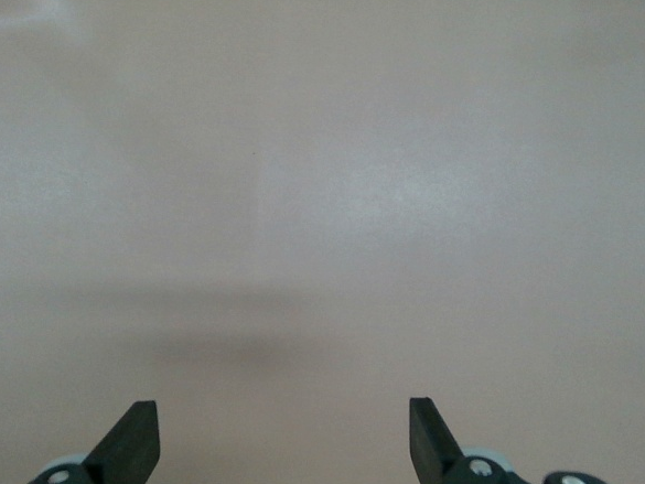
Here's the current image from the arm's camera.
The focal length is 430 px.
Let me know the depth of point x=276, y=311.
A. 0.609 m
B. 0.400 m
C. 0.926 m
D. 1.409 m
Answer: A
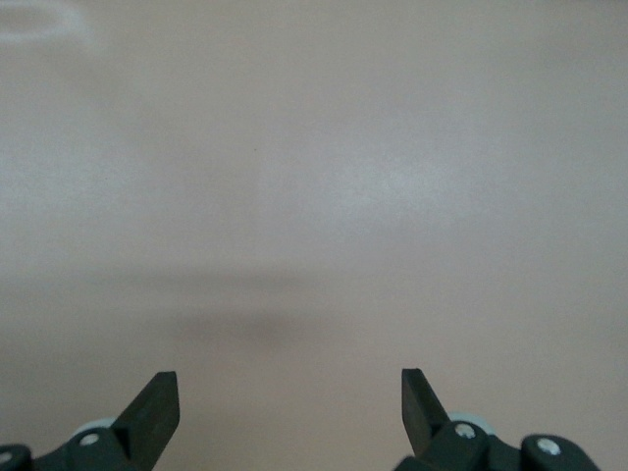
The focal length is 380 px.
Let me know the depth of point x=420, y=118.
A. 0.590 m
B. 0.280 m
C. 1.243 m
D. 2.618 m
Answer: A
